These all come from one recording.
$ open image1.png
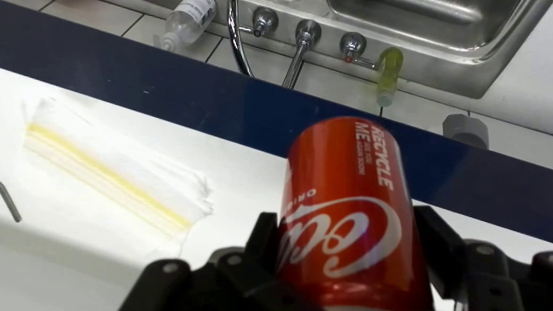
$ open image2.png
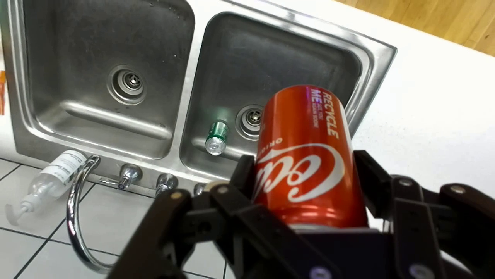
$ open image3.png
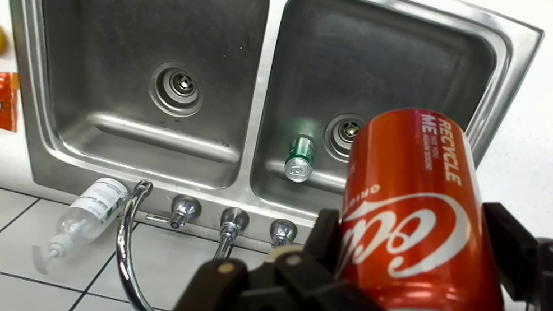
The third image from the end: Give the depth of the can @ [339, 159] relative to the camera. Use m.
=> 0.157 meters
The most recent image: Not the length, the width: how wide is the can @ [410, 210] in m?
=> 0.051 meters
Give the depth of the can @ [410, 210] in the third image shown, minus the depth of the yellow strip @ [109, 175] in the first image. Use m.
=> -0.184 meters
